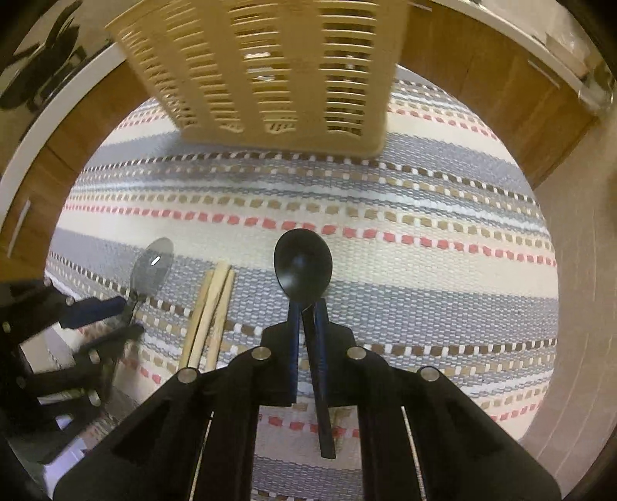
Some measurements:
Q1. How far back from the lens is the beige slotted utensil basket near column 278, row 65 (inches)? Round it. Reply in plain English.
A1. The camera depth at the beige slotted utensil basket near column 278, row 65 is 4 inches.

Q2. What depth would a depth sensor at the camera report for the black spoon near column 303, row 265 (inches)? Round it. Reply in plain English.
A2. The distance from the camera to the black spoon near column 303, row 265 comes out to 5 inches.

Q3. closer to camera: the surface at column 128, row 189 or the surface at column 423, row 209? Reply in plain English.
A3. When the surface at column 128, row 189 and the surface at column 423, row 209 are compared by distance to the camera, the closer is the surface at column 423, row 209.

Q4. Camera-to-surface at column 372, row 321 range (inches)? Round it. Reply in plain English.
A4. The image puts the surface at column 372, row 321 at a depth of 5 inches.

